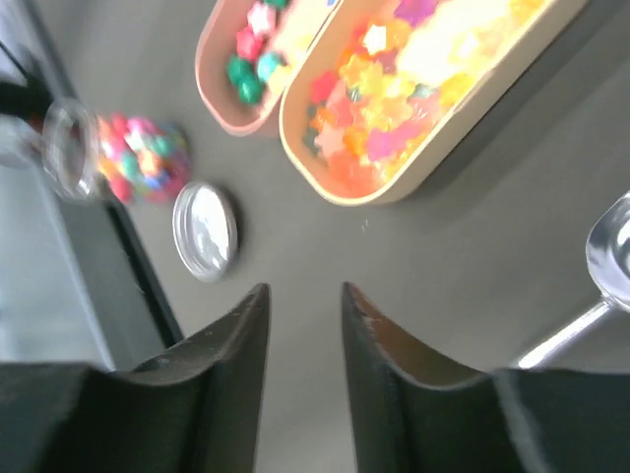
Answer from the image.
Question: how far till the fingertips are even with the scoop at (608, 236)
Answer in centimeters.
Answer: 4.0

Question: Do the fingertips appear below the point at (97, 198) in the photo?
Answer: yes

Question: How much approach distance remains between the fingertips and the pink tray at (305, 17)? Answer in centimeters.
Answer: 23.2

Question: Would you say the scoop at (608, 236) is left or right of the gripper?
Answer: right

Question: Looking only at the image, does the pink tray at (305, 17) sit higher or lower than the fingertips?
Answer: higher

